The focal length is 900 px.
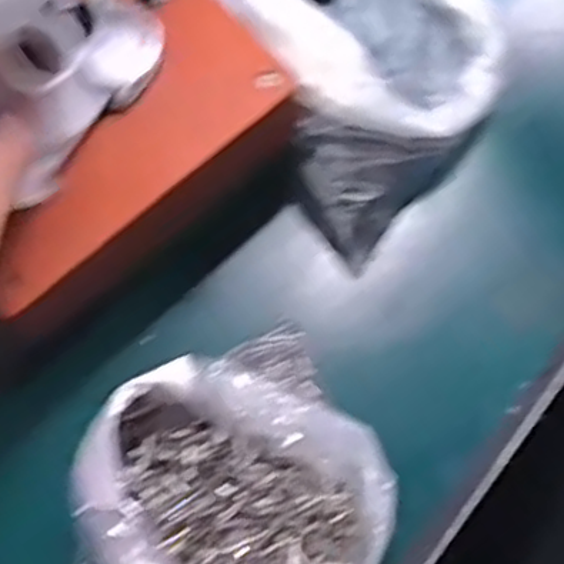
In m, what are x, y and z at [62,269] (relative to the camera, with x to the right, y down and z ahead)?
(-0.086, -0.006, 0.353)

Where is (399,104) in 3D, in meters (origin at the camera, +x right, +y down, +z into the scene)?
(0.051, -0.078, 0.390)

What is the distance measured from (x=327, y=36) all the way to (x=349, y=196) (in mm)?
72

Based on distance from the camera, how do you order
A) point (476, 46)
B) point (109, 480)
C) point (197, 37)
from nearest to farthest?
point (109, 480), point (197, 37), point (476, 46)

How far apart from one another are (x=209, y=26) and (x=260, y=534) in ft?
0.666

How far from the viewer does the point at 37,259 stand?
0.349 m

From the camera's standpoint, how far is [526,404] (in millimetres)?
398

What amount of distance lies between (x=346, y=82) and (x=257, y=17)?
50mm

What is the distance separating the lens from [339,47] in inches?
15.27

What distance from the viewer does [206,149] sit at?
373 mm

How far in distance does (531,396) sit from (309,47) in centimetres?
18.0

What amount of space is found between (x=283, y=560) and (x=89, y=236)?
0.145 metres

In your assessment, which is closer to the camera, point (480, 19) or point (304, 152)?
point (304, 152)

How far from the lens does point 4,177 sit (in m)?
0.314

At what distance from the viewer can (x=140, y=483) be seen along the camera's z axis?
14.05 inches

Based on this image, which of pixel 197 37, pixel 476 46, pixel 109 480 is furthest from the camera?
pixel 476 46

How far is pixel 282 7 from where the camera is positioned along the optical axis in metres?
0.393

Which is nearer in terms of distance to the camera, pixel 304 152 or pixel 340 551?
pixel 340 551

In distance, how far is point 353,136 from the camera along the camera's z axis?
39.3 centimetres

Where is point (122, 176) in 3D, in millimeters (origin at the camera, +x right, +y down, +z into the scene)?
(-65, -43, 365)

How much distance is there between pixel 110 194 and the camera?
1.192 ft

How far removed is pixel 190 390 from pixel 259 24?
0.532 feet

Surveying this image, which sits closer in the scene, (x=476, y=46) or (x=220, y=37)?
(x=220, y=37)
